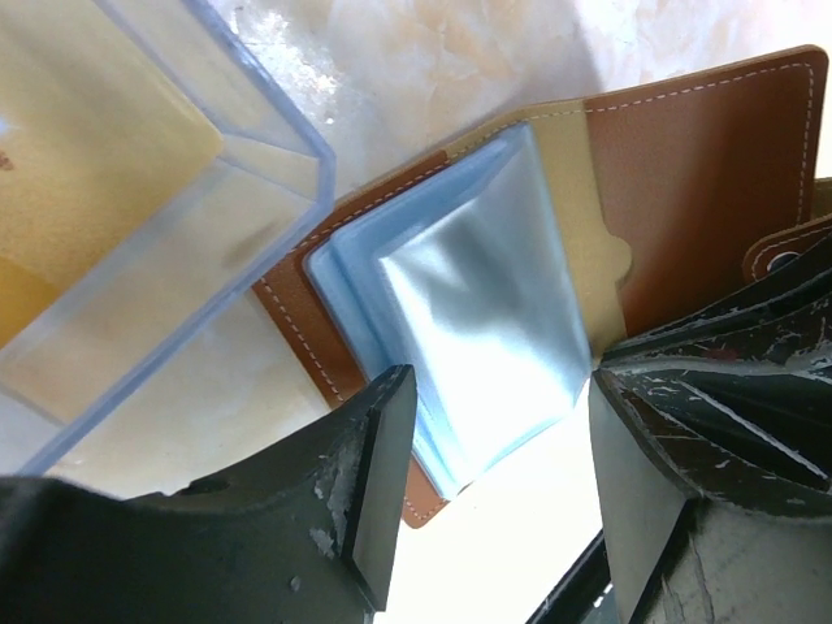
From the lens, the brown cover @ (701, 137) is about 14.8 cm away.
Aligning the TCP with the brown cover @ (701, 137) requires a shift to the right.
The lateral correction needed for the card holder @ (441, 276) is to the left.
The card holder @ (441, 276) sits 14.6 cm from the camera.
